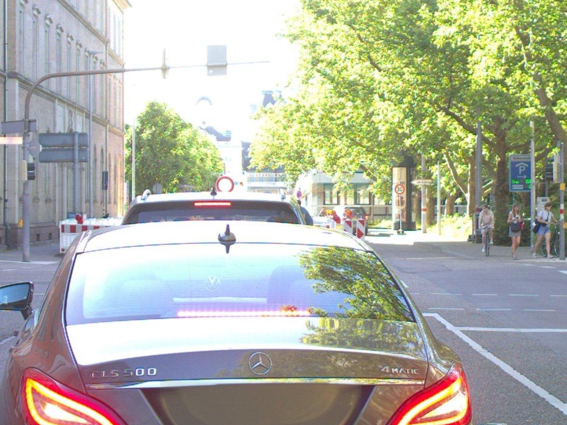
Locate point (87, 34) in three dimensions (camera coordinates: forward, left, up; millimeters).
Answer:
(72207, 8480, 7621)

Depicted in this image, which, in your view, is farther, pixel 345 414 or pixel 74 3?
pixel 74 3

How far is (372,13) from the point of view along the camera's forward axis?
71.0 m

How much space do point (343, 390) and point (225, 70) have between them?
140ft

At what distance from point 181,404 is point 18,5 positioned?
51923mm

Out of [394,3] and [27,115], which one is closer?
[27,115]

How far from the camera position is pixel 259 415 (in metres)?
5.69

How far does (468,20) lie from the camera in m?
55.8

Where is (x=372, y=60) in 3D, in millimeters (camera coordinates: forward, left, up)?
(75901, -4071, 6862)

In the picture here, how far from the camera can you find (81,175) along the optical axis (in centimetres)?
6980

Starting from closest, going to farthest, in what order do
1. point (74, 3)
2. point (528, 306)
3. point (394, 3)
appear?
1. point (528, 306)
2. point (74, 3)
3. point (394, 3)

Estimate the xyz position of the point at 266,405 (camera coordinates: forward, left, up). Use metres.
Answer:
(5.65, 0.06, -0.65)

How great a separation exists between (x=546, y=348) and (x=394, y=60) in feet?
179

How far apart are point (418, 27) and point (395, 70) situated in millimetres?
2991

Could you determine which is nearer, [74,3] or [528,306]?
[528,306]

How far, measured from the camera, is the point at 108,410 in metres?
5.69

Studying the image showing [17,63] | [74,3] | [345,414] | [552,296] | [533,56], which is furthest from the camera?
[74,3]

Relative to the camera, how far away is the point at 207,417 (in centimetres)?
571

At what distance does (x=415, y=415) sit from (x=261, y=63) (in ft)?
139

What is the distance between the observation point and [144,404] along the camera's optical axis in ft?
18.6

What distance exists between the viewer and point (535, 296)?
91.9 ft

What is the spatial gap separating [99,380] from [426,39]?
2434 inches

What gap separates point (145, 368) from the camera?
18.5ft
